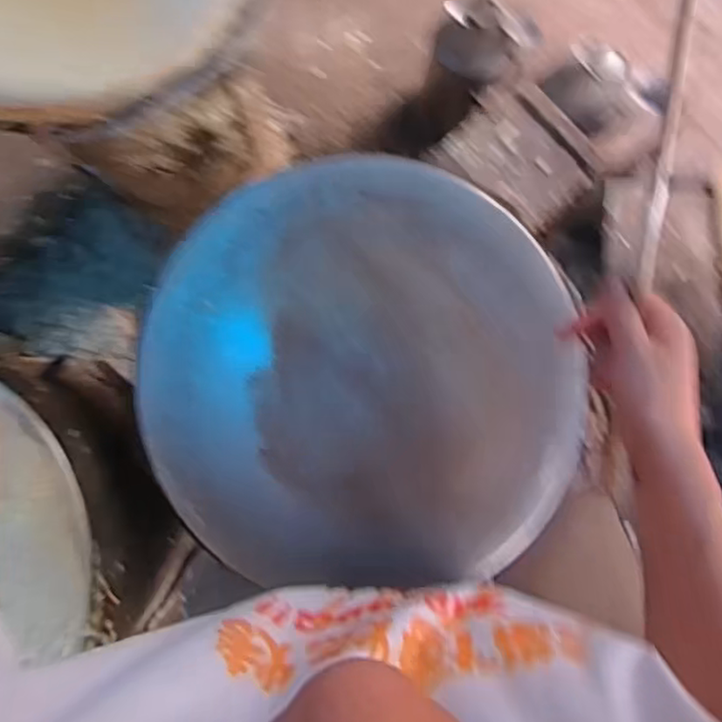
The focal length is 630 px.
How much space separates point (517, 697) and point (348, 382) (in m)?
0.277

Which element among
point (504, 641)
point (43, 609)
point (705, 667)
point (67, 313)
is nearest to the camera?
point (504, 641)

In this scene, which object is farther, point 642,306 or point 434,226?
point 434,226

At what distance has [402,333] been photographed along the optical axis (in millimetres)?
535

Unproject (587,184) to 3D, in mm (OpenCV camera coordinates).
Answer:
(358, -281, 971)

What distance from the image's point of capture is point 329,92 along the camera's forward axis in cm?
137.2

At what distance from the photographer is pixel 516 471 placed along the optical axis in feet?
1.767

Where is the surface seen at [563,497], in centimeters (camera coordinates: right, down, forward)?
(16.9, 11.1, 54.6)

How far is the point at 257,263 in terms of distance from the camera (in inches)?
20.95

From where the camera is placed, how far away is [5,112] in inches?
19.42

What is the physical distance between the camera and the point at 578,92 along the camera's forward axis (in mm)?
1082

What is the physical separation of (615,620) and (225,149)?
0.684 meters

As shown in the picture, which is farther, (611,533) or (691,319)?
(691,319)

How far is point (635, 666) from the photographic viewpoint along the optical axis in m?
0.320

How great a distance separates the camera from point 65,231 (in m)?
1.338

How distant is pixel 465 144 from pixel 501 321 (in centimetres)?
56.9

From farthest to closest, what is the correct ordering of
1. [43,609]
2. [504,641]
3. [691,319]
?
1. [691,319]
2. [43,609]
3. [504,641]

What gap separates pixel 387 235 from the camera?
526 mm

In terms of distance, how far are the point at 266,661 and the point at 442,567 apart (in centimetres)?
22.3

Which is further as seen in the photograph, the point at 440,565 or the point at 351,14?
the point at 351,14

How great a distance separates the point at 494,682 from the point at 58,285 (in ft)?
4.114

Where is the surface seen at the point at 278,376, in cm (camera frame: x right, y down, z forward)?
(-7.0, 1.1, 53.6)

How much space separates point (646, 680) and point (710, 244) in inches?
19.77
